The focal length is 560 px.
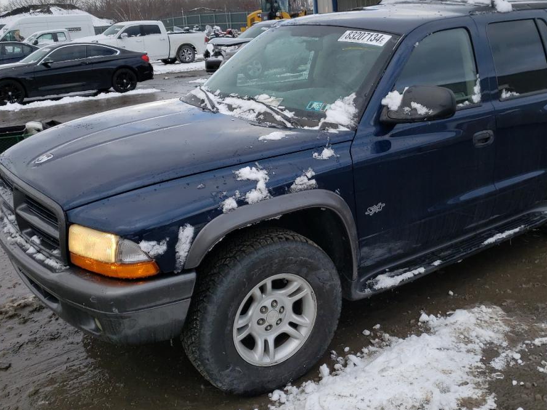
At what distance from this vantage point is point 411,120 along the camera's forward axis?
2.85m

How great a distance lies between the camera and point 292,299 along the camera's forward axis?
278 centimetres

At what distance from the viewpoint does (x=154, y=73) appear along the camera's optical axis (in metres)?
20.9

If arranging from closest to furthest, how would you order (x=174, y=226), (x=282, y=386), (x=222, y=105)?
1. (x=174, y=226)
2. (x=282, y=386)
3. (x=222, y=105)

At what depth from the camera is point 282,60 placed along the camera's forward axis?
363 centimetres

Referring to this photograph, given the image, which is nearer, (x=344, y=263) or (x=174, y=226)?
(x=174, y=226)

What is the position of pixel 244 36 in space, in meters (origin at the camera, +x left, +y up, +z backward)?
(0.96, 5.61, -18.67)

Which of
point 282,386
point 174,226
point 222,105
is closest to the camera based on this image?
point 174,226

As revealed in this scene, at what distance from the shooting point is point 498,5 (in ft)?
11.7

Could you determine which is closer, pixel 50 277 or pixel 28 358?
pixel 50 277

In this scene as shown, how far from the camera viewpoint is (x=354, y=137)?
9.39 ft

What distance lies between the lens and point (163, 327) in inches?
97.0

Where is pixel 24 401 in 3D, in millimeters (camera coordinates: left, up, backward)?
(1263, -1005, -2974)

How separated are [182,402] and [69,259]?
93cm

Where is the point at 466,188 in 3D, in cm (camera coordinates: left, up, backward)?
(-118, 10, -334)

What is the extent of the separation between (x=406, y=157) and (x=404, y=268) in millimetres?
664

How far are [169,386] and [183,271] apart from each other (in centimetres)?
88

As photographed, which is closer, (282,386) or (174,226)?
(174,226)

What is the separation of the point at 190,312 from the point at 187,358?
80 centimetres

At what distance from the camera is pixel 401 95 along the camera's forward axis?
9.62 ft

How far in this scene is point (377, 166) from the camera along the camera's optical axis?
2.91m

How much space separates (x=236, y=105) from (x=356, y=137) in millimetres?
875

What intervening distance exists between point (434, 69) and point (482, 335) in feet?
5.20
